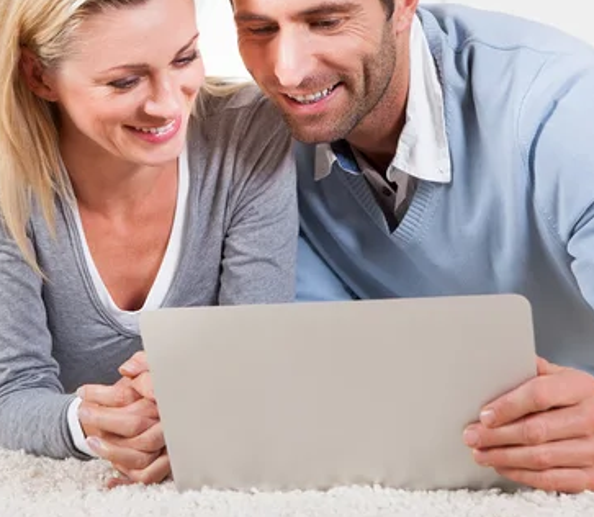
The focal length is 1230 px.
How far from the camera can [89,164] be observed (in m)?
1.64

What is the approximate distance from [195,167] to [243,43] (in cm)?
21

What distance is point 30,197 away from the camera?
157cm

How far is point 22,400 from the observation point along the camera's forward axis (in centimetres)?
152

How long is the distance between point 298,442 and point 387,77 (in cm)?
58

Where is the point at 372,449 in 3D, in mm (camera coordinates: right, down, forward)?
(69, 174, 1132)

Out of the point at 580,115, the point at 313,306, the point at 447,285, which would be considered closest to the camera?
the point at 313,306

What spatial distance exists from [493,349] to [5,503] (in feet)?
1.65

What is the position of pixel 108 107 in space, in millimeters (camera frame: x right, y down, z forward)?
(-227, -182, 1487)

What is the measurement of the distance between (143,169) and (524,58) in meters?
0.53

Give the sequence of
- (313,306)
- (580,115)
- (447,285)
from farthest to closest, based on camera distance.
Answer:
1. (447,285)
2. (580,115)
3. (313,306)

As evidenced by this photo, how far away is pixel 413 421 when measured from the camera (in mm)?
1101

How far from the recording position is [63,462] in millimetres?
1429

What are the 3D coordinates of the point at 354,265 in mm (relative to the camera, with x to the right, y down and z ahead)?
(82, 11, 1770)

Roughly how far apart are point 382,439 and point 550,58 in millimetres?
593

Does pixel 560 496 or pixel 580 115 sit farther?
pixel 580 115

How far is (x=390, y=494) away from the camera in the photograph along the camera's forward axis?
1.11 metres

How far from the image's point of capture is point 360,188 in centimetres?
166

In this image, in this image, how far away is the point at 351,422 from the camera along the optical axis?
112 cm

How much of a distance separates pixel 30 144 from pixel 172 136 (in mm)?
182

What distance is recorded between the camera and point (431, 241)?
163cm

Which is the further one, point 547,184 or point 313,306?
point 547,184
